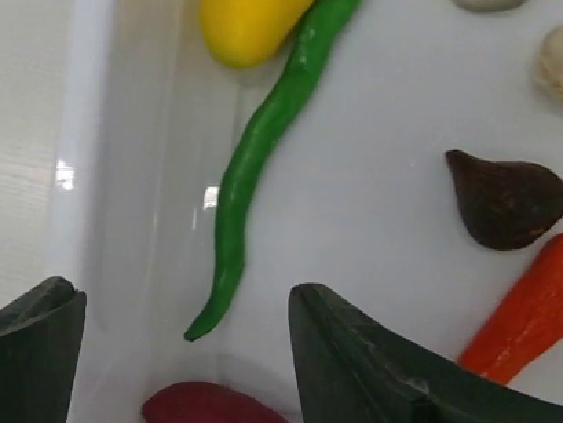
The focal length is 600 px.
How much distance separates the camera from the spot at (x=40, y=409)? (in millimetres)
104 millimeters
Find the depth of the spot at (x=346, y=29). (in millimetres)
358 millimeters
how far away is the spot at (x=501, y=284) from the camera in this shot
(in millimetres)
352 millimeters
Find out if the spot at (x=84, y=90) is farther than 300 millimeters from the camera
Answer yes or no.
no
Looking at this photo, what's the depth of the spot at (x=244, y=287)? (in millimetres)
348 millimeters
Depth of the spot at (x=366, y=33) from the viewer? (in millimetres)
358 millimeters
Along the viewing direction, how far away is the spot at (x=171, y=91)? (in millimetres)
331 millimeters
